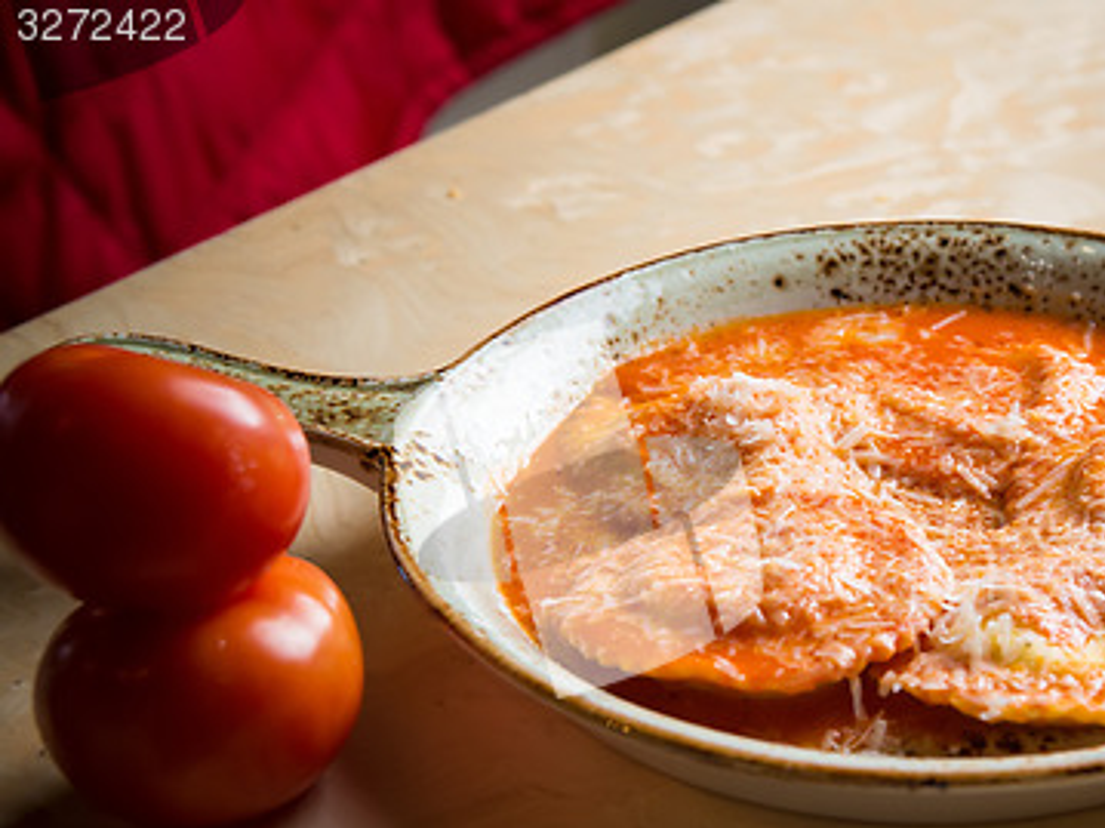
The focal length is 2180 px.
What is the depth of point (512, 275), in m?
0.566
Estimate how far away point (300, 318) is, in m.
0.546
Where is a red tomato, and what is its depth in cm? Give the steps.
Pixel: (204, 700)
Endpoints: (47, 743), (361, 657)
Apparent span = sqrt((361 - 47)^2 + (743 - 657)^2) = 326 px
Physical span ≈ 5.5 cm
Depth = focal length * physical span / apparent span = 2180 * 5.5 / 326 = 36.8 cm
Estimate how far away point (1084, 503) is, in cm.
42.0
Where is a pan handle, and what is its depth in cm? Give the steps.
Pixel: (309, 398)
Endpoints: (72, 340), (392, 432)
Apparent span = sqrt((392 - 72)^2 + (432 - 340)^2) = 333 px
Physical span ≈ 6.5 cm
Depth = focal length * physical span / apparent span = 2180 * 6.5 / 333 = 42.6 cm
